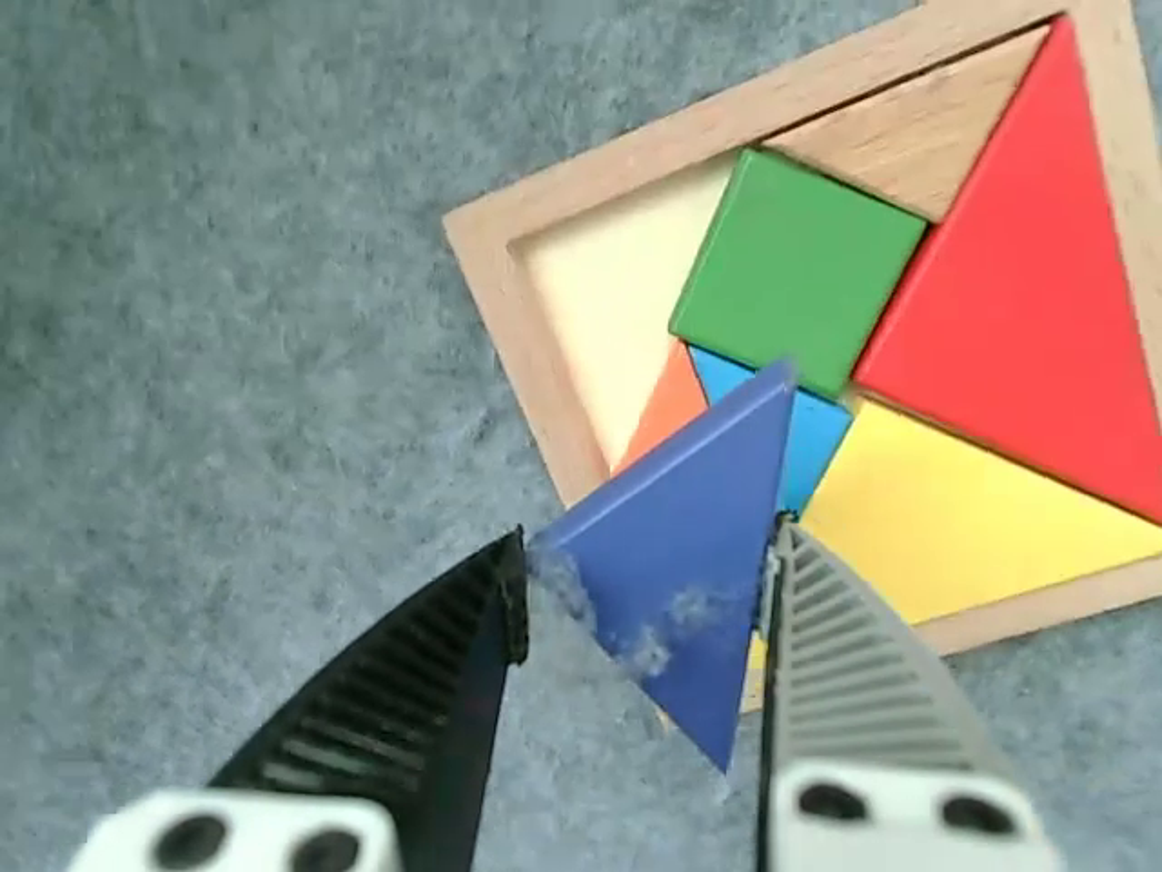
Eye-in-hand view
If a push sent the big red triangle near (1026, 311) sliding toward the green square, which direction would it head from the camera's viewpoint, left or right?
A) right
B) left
B) left

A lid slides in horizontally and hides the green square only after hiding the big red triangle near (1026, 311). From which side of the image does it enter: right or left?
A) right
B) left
A) right

